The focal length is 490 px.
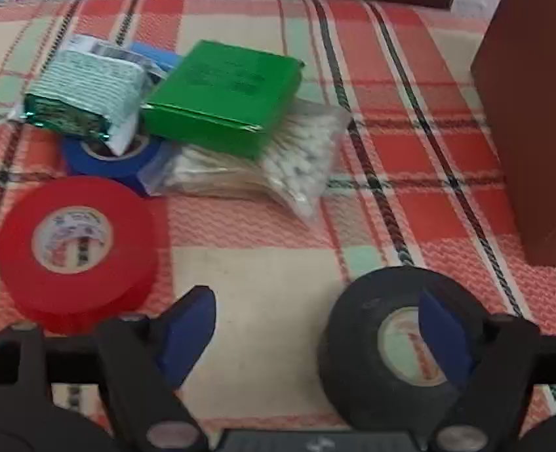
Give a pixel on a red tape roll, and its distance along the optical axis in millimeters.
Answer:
(77,252), 215 millimeters

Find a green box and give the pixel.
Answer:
(221, 94)

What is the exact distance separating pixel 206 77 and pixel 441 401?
0.185m

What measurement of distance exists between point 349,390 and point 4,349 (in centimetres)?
13.0

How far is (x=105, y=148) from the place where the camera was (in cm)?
23.6

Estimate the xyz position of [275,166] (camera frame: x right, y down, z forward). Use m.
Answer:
(-0.001, -0.028, 0.231)

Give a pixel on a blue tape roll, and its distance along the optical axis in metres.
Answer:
(107,157), 0.233 metres

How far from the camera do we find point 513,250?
0.251 meters

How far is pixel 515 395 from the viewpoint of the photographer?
0.227 feet

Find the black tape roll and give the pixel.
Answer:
(382, 353)

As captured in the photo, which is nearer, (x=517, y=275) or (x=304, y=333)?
(x=304, y=333)

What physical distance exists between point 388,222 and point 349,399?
106mm

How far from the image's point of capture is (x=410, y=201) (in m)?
0.264

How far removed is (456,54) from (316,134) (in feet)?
0.646

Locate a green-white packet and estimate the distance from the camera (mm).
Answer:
(87, 91), 222 mm

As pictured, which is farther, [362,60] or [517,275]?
[362,60]

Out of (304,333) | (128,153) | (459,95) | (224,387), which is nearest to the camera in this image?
(224,387)

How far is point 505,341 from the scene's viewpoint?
0.086 metres

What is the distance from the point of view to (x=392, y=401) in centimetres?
17.6

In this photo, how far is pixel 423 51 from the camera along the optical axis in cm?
36.1

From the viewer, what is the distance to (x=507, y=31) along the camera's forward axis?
287mm

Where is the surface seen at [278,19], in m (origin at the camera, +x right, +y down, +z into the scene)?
(-0.001, -0.164, 0.365)
